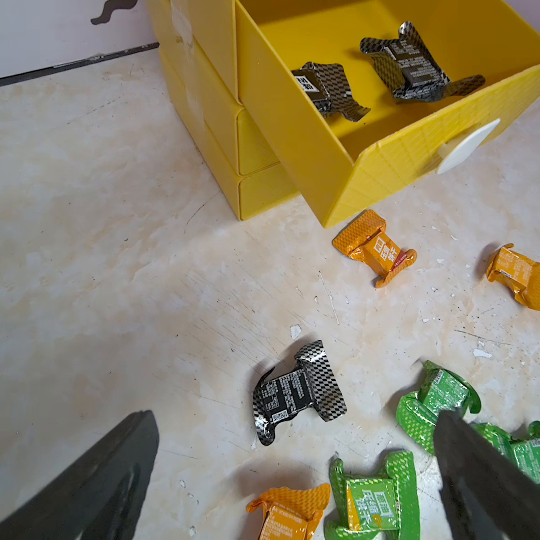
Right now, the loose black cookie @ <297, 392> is 19 centimeters from the gripper tips.
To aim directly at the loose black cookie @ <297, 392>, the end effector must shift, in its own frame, down.
